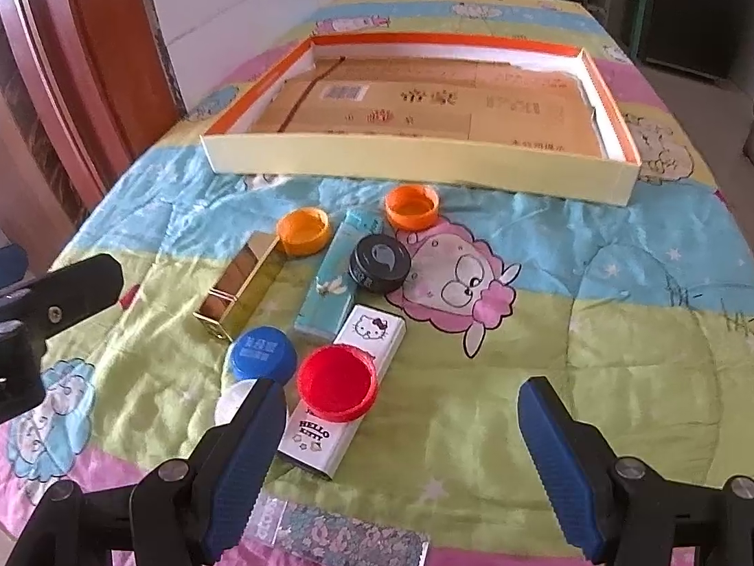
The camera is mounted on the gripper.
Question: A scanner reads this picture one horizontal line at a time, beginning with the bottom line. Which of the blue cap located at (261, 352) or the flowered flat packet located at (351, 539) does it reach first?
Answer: the flowered flat packet

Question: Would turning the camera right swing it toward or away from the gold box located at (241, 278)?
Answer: away from

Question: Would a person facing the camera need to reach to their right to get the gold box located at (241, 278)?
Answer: yes

